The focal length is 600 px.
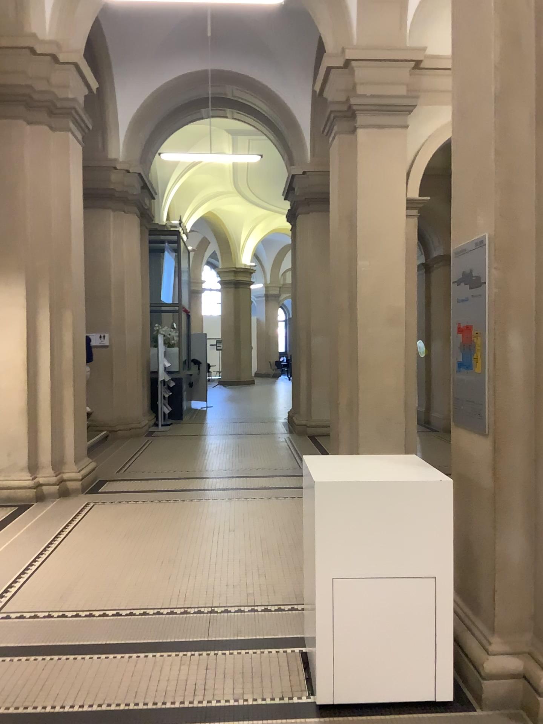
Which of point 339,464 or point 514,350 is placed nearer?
point 514,350

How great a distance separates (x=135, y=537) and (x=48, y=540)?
0.67m

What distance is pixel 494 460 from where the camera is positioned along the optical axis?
2.69m

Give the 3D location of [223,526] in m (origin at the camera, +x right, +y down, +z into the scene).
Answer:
(-0.39, 1.42, 4.97)

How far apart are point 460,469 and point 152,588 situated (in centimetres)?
213

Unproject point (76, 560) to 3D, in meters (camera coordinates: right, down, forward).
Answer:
(-1.39, 1.48, 4.32)

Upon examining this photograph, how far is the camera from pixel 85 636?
3.26 m

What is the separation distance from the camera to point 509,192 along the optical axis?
2611mm

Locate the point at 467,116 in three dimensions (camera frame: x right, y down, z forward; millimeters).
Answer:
(959, -1163, 2941)

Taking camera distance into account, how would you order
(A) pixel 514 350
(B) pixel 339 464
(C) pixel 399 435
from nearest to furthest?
(A) pixel 514 350, (B) pixel 339 464, (C) pixel 399 435

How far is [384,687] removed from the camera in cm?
261

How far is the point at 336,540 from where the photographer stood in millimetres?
2578

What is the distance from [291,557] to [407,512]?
1.99m

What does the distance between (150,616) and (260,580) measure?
2.63 feet

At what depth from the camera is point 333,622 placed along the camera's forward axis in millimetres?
2594

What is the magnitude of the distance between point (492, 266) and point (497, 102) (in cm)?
74

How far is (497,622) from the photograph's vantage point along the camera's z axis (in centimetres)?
273

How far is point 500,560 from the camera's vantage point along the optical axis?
267 centimetres

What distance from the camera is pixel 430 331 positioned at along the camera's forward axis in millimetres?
3326

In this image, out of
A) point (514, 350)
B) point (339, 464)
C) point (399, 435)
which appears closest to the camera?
point (514, 350)

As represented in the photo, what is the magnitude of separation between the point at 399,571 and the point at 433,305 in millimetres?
1426

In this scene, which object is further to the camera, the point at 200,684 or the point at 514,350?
the point at 200,684
